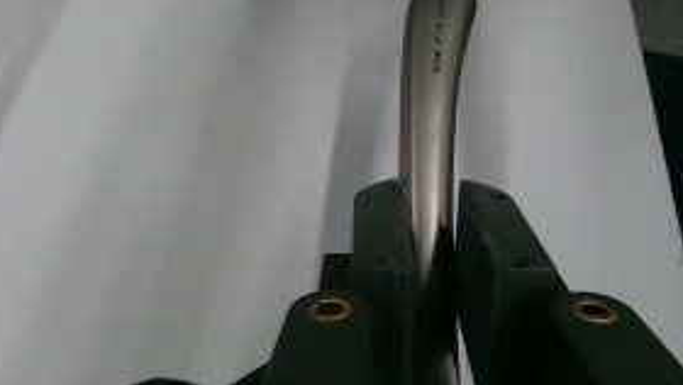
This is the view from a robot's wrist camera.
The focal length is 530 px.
In this image, the depth of the surface at column 103, row 203 is roughly eighteen centimetres.
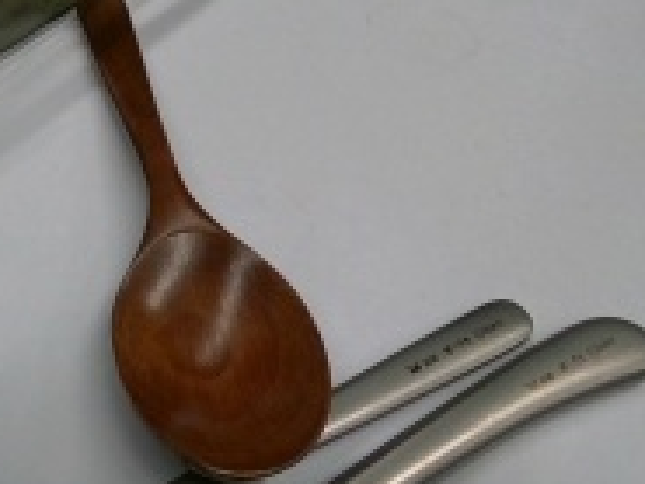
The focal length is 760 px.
In this image, the depth of the surface at column 374, row 43 is roughly twenty-seven centimetres.
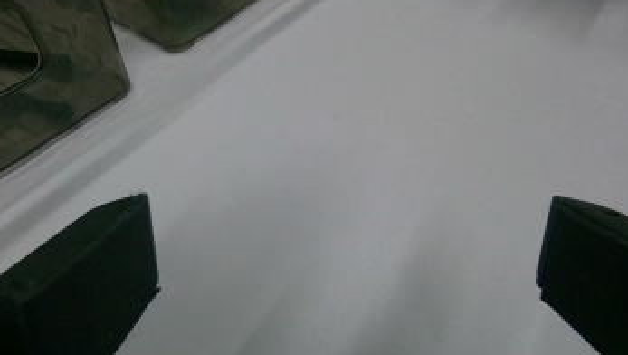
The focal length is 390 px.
In this image, the depth of the surface at column 601, row 162 is roughly nineteen centimetres.
